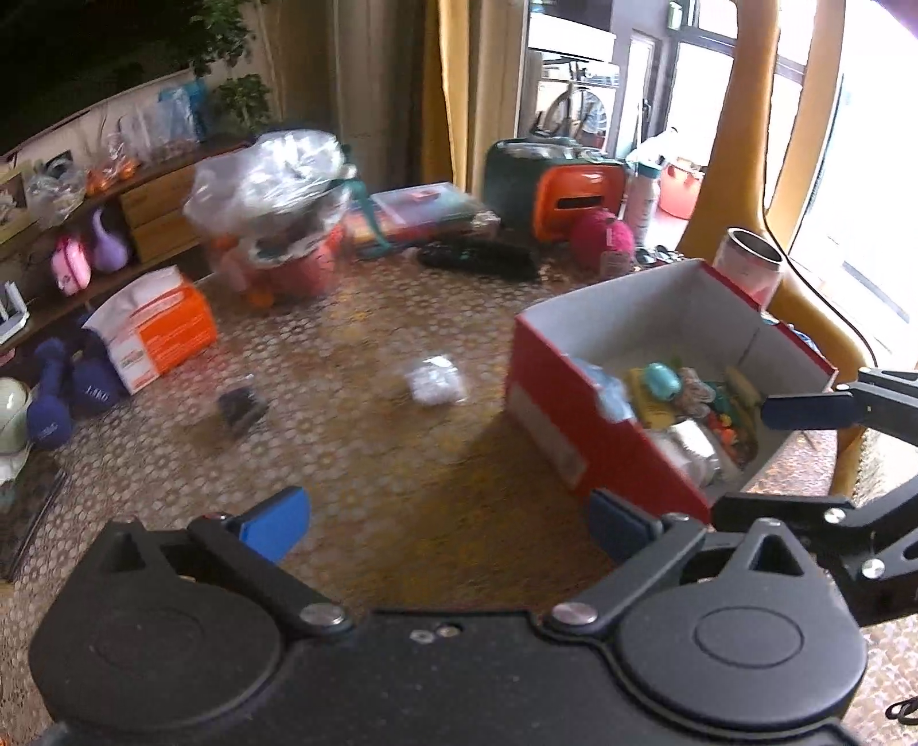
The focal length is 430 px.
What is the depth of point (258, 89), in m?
1.238
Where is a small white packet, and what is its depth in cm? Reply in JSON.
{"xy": [434, 382], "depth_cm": 39.3}
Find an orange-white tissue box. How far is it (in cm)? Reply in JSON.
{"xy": [155, 330], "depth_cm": 38.1}
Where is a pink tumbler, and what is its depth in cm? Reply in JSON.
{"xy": [749, 264], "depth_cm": 40.3}
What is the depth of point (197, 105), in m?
1.164
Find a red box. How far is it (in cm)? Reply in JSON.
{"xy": [566, 414], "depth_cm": 30.9}
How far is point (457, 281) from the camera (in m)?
0.551
